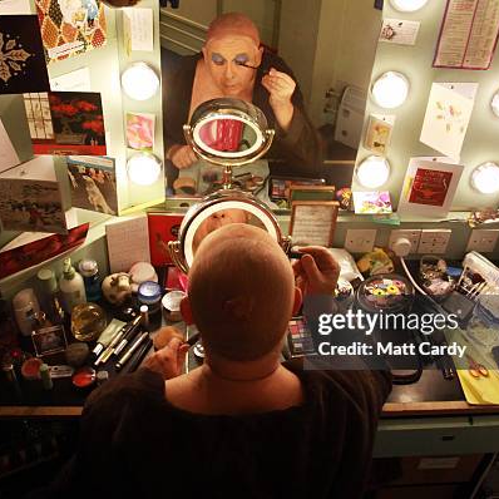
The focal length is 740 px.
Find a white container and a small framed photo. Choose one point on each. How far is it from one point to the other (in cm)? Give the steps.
White container: pixel (72, 287), depth ~ 141.1 cm
Small framed photo: pixel (314, 222), depth ~ 149.9 cm
Offset in the image plane ~ 48.7 cm
Depth offset = 149.9 - 141.1 = 8.8 cm
Total distance = sqrt(offset in the image plane**2 + depth offset**2) = sqrt(48.7**2 + 8.8**2) = 49.5 cm
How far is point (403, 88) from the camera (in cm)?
138.9
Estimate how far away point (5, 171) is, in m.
1.257
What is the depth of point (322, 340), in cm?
138.6
